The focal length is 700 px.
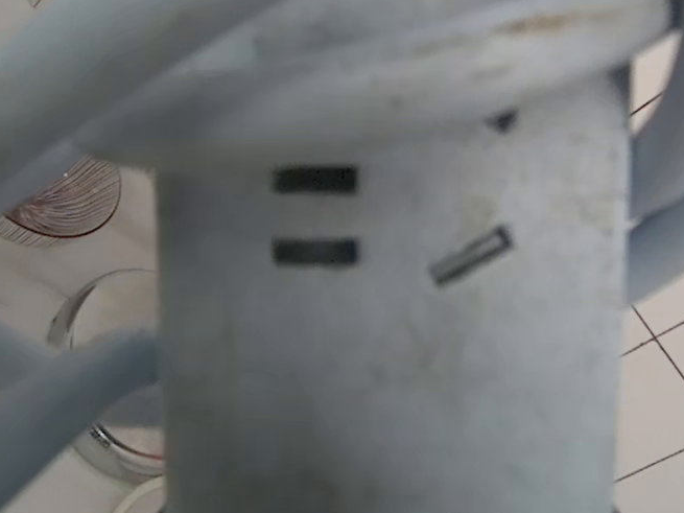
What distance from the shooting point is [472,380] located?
2.87 inches

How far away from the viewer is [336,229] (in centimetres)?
7.0

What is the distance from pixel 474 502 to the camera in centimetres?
7.6

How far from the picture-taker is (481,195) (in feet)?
0.22

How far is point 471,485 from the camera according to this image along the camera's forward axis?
0.08 meters

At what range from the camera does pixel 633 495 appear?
1.811ft

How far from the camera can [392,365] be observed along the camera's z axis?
73mm

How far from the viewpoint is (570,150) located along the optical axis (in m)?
0.07

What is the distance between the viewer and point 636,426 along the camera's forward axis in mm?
534
